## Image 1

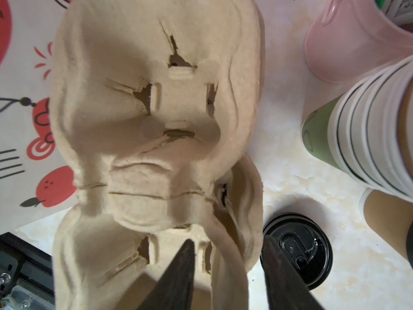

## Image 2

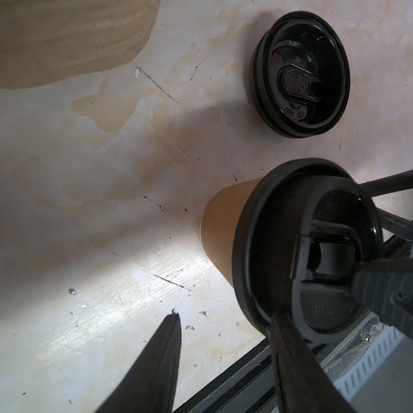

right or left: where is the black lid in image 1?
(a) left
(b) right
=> b
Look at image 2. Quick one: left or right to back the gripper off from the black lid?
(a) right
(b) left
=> b
